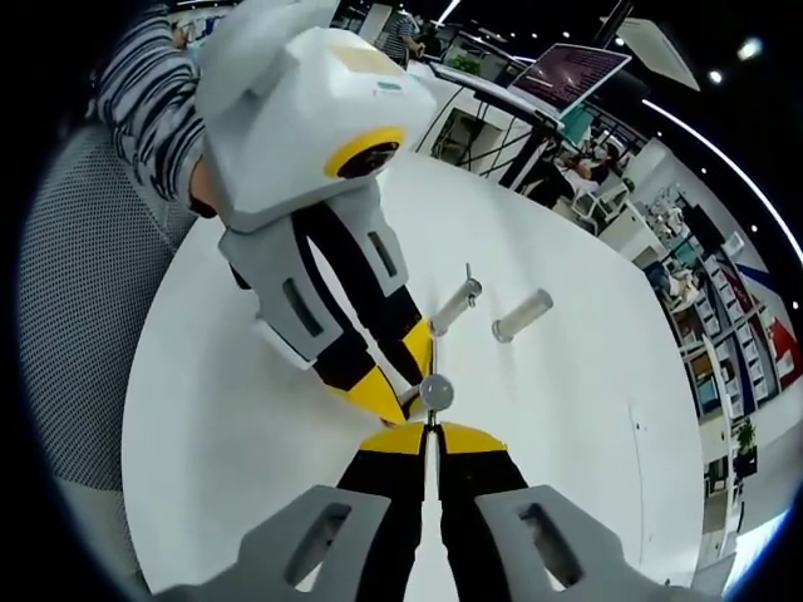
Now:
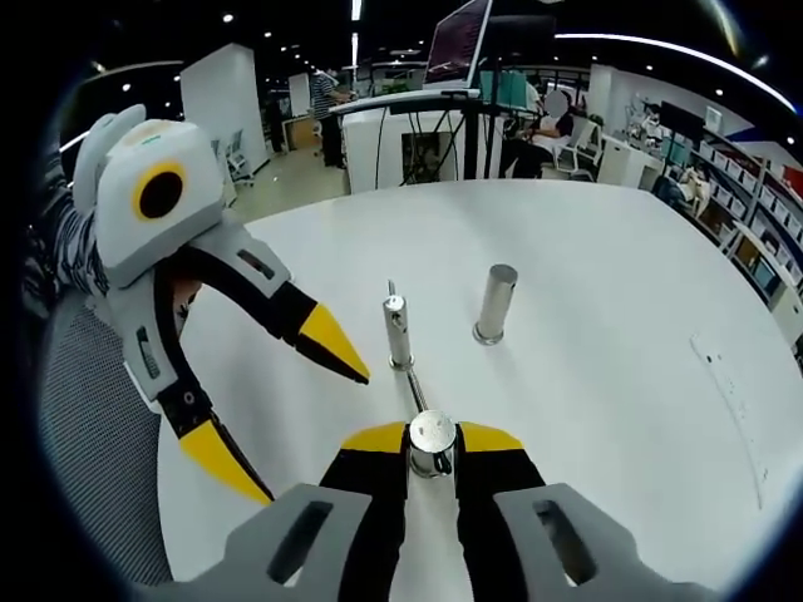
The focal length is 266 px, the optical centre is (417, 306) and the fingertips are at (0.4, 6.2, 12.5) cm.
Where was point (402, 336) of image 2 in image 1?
[459, 311]
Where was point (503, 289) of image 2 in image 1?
[539, 308]
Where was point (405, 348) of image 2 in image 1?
[453, 320]
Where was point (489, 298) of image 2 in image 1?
[523, 309]
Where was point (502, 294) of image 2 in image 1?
[536, 311]
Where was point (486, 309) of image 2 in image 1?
[514, 314]
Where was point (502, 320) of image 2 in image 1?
[521, 328]
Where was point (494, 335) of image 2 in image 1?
[508, 336]
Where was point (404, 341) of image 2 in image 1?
[456, 315]
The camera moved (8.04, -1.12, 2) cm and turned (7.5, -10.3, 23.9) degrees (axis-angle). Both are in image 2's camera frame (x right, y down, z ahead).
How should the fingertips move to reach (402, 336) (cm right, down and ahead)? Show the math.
Same point in image 1: (459, 311)
Lens distortion: small
Corrected for the turn = (459, 311) rotated by (-7.5, 10.3, -23.9) degrees = (515, 317)
Parallax in x = 515 - 402 = 113 px
Pixels from centre = 515 - 417 = 98 px
Depth = (focal length * move right - pixels from centre * move ahead) / parallax = (266 * 8.04 - 98 * 2) / 113 = (2138.64 - 196) / 113 = 1942.64 / 113 = 17.2 cm
Right of the camera = (x - centre x) * depth / focal length = (402 - 417) * 17.2 / 266 = -1.0 cm
Down from the camera = (y - centre y) * depth / focal length = (336 - 306) * 17.2 / 266 = 1.9 cm
From the fingertips = (right, down, depth) - fingertips = (-1.0, 1.9, 17.2) - (0.4, 6.2, 12.5) = (-1.4, -4.3, 4.7) cm
Between the fingers? no
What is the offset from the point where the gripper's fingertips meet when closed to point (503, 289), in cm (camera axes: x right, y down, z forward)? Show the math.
Same point in image 1: (539, 308)
Lens distortion: too large to triangulate
Depth by eye ~ 17.2 cm
Right of the camera ~ 5.8 cm
Down from the camera ~ -1.2 cm
From the fingertips = (right, down, depth) - fingertips = (5.8, -1.2, 17.2) - (0.4, 6.2, 12.5) = (5.4, -7.4, 4.7) cm
Between the fingers? no
